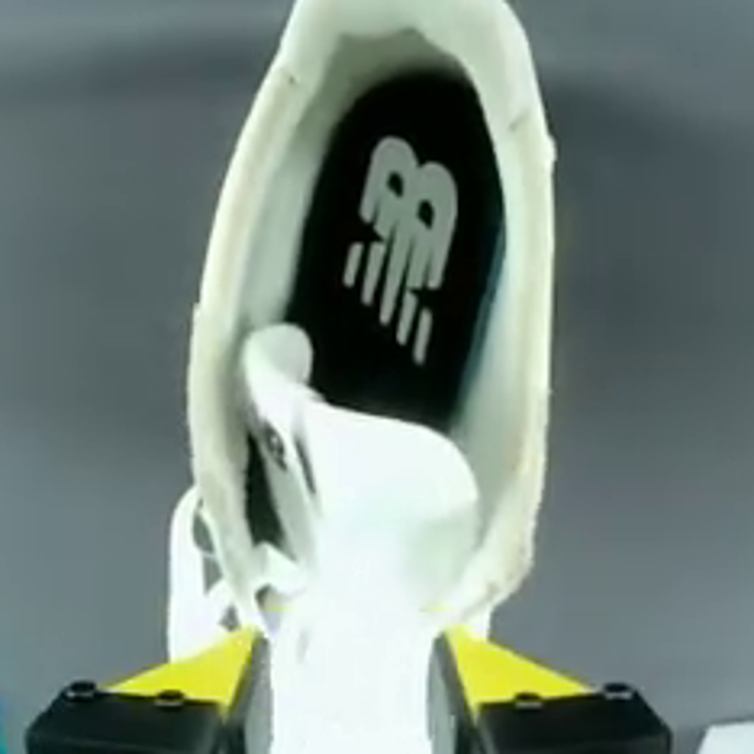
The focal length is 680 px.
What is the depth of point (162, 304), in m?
0.234
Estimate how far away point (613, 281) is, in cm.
22.2
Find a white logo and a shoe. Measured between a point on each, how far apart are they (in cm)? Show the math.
White logo: pixel (407, 194), depth: about 18.5 cm
Shoe: pixel (372, 323), depth: about 19.5 cm
Gap across the image: about 3.7 cm
Depth gap = 19.5 - 18.5 = 1.0 cm
Total distance = sqrt(gap across the image^2 + depth gap^2) = sqrt(3.7^2 + 1.0^2) = 3.8 cm
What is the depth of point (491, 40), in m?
0.119
